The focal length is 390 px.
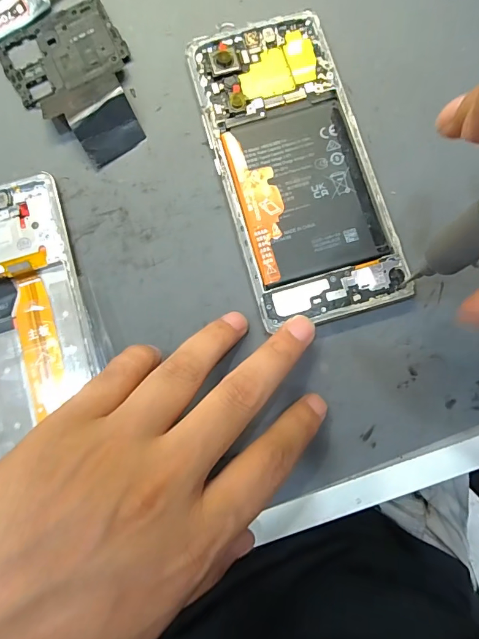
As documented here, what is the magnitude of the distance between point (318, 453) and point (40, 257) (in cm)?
16.2

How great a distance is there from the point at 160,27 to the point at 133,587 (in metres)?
0.257

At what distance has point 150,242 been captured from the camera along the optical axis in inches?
7.80

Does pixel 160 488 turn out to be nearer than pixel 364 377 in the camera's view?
Yes

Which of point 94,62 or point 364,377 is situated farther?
point 94,62

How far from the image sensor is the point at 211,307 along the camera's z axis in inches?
7.55

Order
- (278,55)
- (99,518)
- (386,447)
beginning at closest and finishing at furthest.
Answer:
1. (99,518)
2. (386,447)
3. (278,55)

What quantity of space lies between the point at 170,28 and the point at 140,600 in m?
0.260

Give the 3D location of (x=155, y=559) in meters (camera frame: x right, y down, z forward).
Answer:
(-0.025, 0.071, 0.120)

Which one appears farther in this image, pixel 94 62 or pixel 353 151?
pixel 94 62

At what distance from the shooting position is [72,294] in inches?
7.63

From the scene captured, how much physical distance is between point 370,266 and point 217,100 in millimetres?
114

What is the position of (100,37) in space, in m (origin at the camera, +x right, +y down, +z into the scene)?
(-0.075, -0.153, 0.211)

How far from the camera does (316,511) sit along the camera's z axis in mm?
200

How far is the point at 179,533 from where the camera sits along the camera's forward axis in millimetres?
124

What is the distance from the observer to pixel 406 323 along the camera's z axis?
183mm

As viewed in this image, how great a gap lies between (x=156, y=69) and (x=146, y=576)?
0.230 meters

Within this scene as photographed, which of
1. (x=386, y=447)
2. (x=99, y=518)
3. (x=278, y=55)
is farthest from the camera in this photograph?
(x=278, y=55)

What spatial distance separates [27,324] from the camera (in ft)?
0.636

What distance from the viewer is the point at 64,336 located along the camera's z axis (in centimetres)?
19.3

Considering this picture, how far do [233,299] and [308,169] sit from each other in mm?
73

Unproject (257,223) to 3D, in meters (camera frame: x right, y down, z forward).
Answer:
(0.009, -0.046, 0.187)

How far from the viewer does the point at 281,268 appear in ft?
0.601
